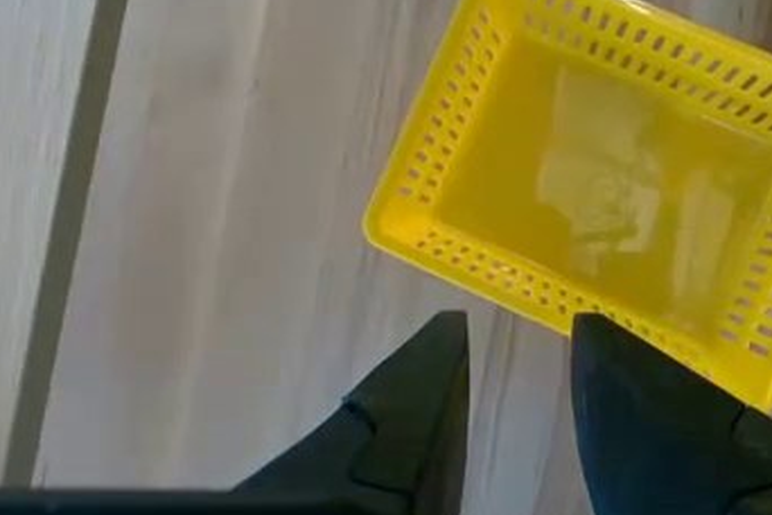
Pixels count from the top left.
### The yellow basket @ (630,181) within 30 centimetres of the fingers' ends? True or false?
True

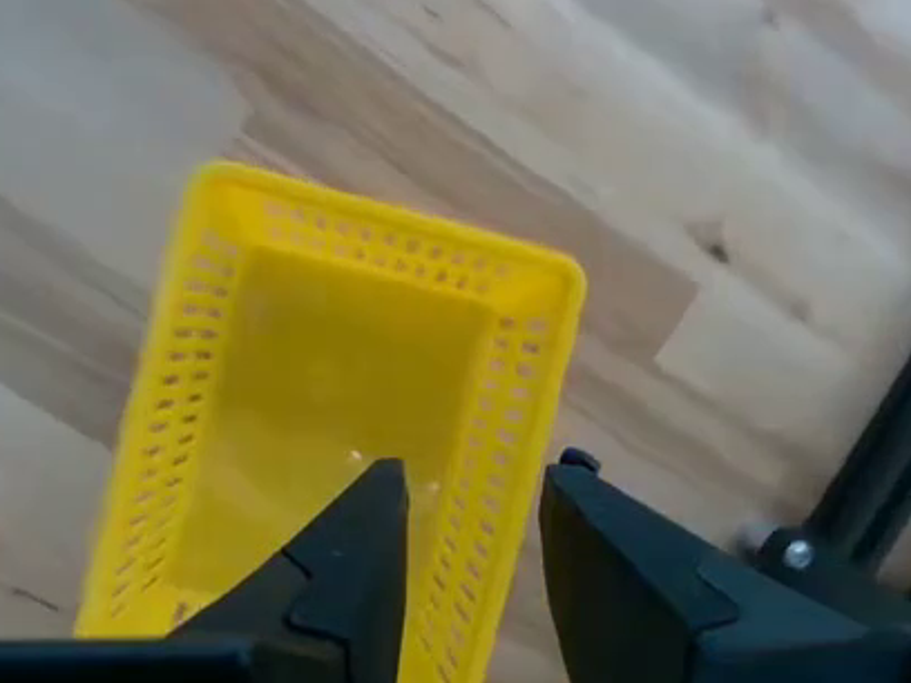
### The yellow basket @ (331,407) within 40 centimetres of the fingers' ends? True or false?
True

